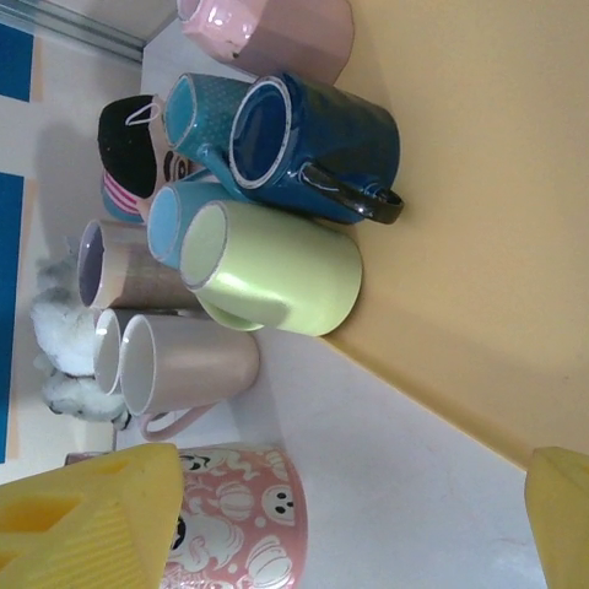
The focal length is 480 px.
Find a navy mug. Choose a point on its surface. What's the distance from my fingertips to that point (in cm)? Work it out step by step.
Where the fingertips would meet: pixel (354, 466), depth ≈ 9.4 cm
Navy mug: pixel (313, 147), depth ≈ 28.5 cm
Ahead = object depth − fingertip depth = 28.5 − 9.4 = 19.1 cm
Right of the fingertips ≈ -2.1 cm
Down from the fingertips ≈ -12.0 cm
Straight-line distance = √(ahead² + right² + down²) = √(19.1² + (-2.1)² + (-12.0)²) = 22.7 cm
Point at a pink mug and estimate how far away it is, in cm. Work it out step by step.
Position in the image: (264, 37)
Edges: (194, 42), (352, 42)
Apparent size = 352 − 194 = 158 px
Physical size ≈ 11.6 cm
Distance = focal length × physical size ÷ apparent size = 480 × 11.6 ÷ 158 = 35.2 cm
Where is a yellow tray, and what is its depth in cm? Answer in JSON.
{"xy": [550, 275], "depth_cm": 24.6}
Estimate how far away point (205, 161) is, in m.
0.352
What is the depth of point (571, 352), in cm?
23.6
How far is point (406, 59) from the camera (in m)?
0.326
